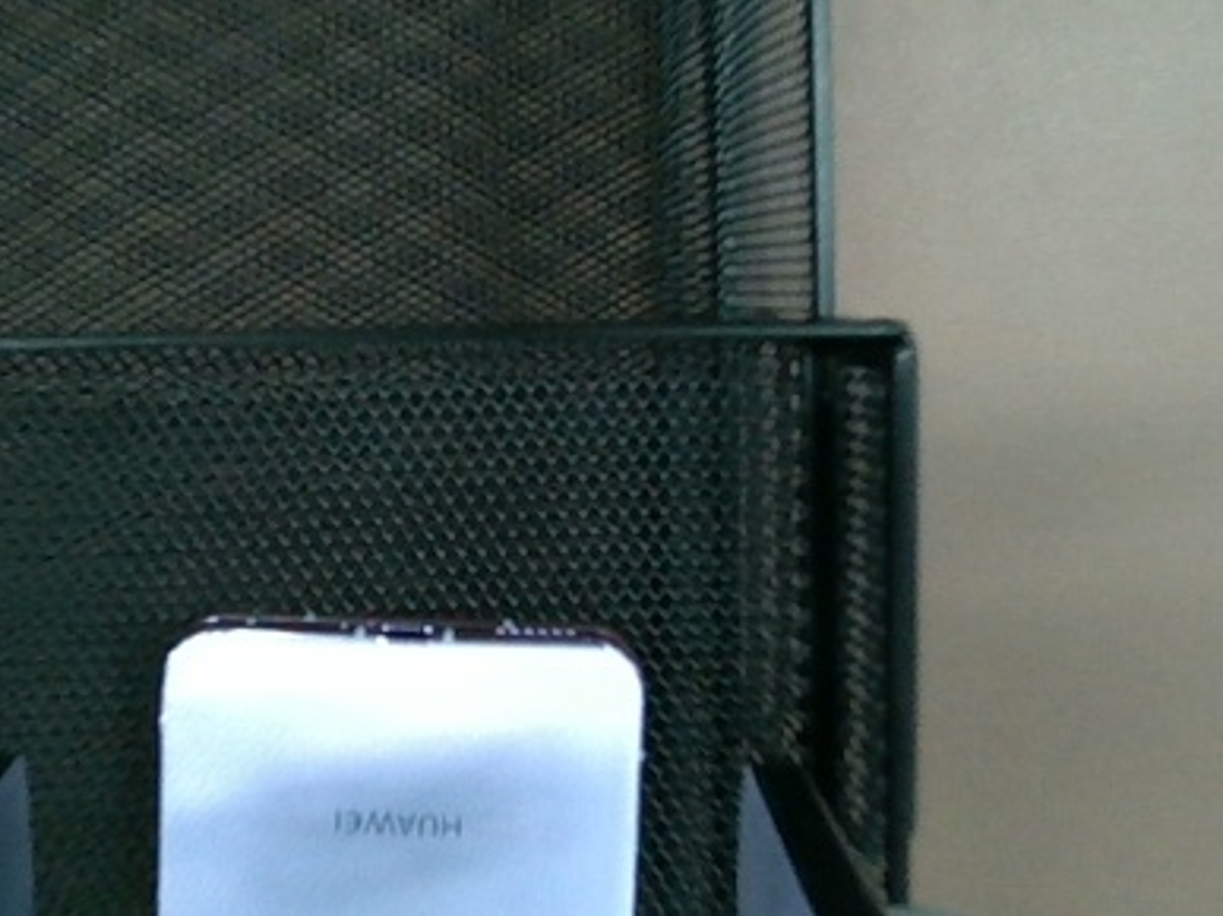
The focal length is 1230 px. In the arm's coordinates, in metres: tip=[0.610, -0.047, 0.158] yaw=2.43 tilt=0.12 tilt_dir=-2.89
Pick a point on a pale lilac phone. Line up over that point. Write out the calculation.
Pale lilac phone: pixel (399, 867)
Spot straight below the gripper: (394, 742)
Offset right in the image ~ 0.001 m
Offset up in the image ~ -0.019 m
Image right, in the arm's axes = (cos(yaw), sin(yaw)) = (cos(2.43), sin(2.43)) = (-0.757, 0.653)
Image up, in the arm's axes = (-sin(yaw), cos(yaw)) = (-0.653, -0.757)
Move = offset right * image right + offset up * image up = 0.001 * (-0.757, 0.653) + (-0.019) * (-0.653, -0.757) = (0.012, 0.015) m
New position = tip + move = (0.610, -0.047) + (0.012, 0.015) = (0.622, -0.032) m
Distance to move = sqrt(0.012**2 + 0.015**2) = 0.019 m
Already lined up (within 0.02 m)? 0.019 < 0.02, so yes
